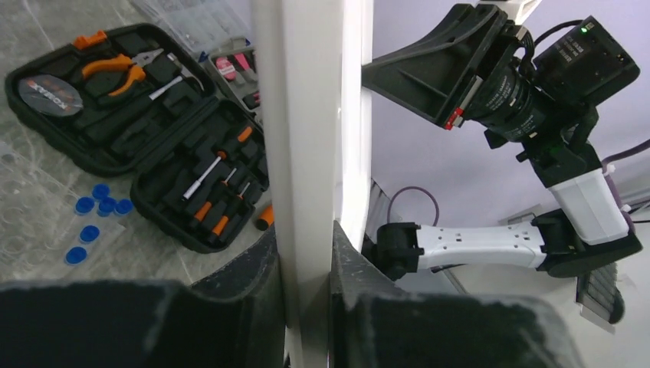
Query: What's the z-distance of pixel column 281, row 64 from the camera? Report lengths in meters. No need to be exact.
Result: ~0.07 m
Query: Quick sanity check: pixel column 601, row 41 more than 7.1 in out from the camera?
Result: Yes
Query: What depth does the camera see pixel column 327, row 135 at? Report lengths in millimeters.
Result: ~75 mm
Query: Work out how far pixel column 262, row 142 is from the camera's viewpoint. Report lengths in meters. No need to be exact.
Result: ~0.59 m
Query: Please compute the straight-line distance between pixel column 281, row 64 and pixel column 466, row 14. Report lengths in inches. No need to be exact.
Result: ~11 in
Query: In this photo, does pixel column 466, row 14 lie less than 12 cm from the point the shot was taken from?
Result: No
